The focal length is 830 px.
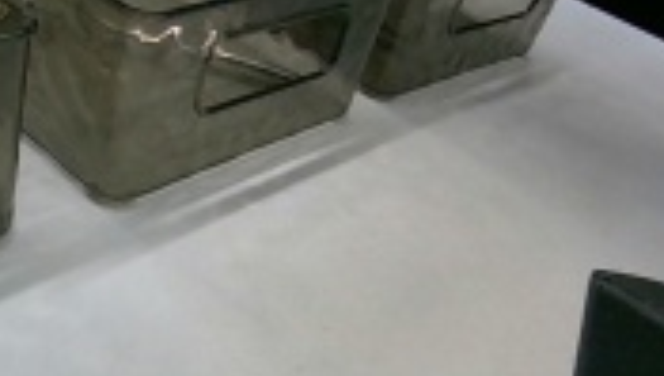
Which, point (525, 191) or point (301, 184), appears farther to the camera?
point (525, 191)

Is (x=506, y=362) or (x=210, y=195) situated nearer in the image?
(x=506, y=362)

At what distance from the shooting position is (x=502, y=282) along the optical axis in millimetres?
328

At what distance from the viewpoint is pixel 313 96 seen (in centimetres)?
36.0

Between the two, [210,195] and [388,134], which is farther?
[388,134]

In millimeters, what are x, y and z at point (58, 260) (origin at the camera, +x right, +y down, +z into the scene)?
(-90, 23, 261)

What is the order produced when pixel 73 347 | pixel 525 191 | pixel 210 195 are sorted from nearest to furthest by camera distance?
pixel 73 347, pixel 210 195, pixel 525 191

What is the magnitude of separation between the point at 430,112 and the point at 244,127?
13.0 centimetres

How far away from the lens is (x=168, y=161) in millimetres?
303

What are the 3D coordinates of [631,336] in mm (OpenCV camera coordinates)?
(32, 16, 95)

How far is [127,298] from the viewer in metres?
0.257

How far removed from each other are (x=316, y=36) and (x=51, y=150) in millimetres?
113

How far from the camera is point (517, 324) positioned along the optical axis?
12.23 inches

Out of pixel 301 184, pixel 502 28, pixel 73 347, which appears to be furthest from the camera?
pixel 502 28

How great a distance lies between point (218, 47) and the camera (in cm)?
29.0

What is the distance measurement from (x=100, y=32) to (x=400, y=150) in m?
0.169

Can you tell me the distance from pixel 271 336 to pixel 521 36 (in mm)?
297

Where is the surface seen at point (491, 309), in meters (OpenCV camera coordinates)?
(0.057, 0.045, 0.313)

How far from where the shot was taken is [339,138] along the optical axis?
0.381 meters

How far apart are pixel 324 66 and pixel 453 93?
119mm

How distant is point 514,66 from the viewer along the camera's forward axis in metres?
0.509

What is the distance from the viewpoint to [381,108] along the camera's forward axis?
0.418 meters

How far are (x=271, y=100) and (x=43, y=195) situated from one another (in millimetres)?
99
